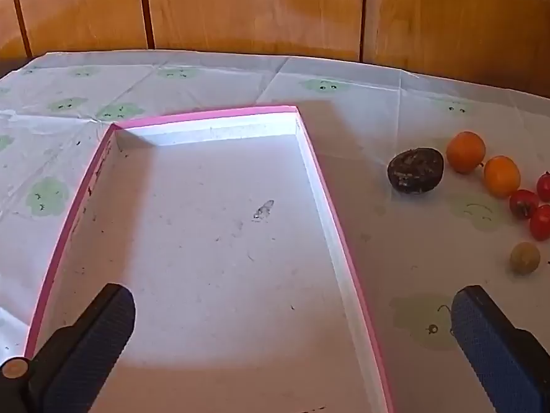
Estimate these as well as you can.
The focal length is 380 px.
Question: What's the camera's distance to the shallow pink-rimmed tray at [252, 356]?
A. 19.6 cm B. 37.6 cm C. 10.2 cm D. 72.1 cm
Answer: A

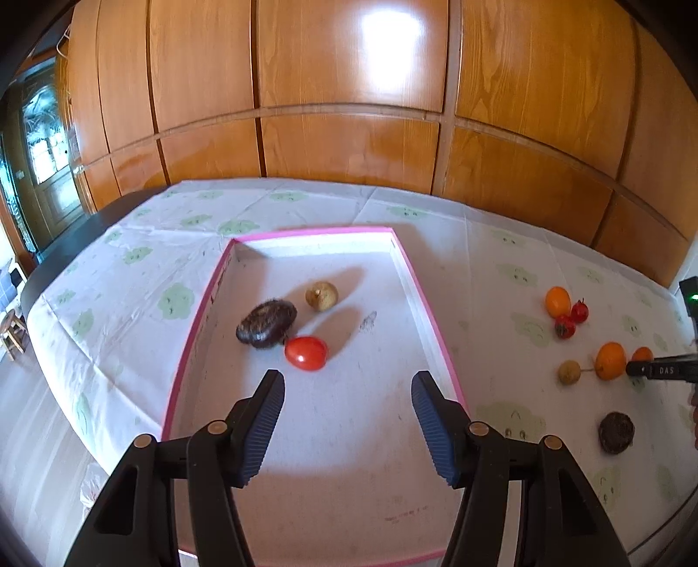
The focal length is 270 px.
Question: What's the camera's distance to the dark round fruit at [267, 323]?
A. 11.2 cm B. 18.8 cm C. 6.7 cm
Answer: B

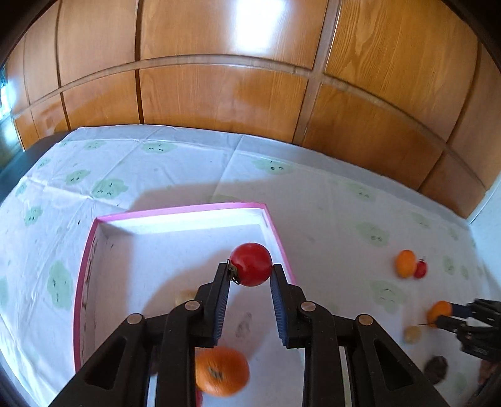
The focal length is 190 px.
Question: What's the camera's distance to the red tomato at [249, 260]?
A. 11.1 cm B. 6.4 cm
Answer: A

